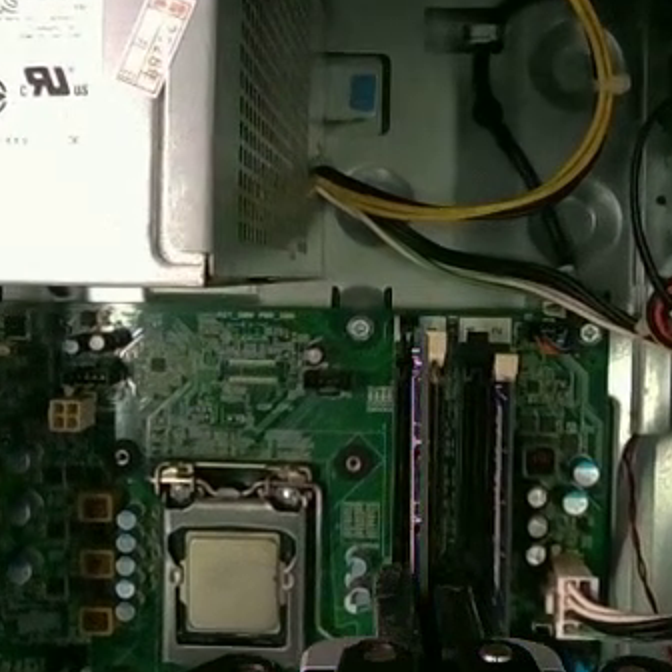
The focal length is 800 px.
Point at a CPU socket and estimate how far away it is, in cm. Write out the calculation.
Pixel: (241, 533)
Opposite edges: (165, 564), (311, 564)
Size in pixels = 311 - 165 = 146 px
True size ~ 4.6 cm
Distance = focal length * true size / size in pixels = 800 * 4.6 / 146 = 25.2 cm
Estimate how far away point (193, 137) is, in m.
0.112
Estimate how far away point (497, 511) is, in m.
0.241
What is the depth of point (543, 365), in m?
0.252
